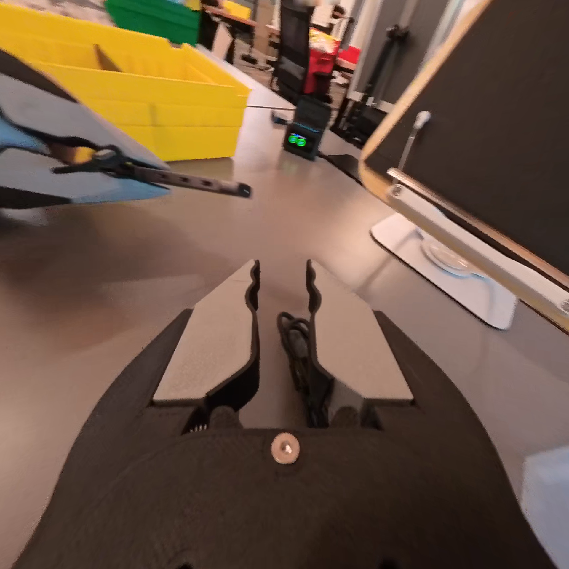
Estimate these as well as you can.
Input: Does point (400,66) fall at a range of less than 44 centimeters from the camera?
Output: no
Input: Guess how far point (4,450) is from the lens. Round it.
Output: approx. 13 centimeters
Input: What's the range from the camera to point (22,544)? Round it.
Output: approx. 11 centimeters
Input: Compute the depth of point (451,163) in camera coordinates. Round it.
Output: approx. 26 centimeters
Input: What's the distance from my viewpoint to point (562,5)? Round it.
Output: approx. 23 centimeters
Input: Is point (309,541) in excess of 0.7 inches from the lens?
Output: yes
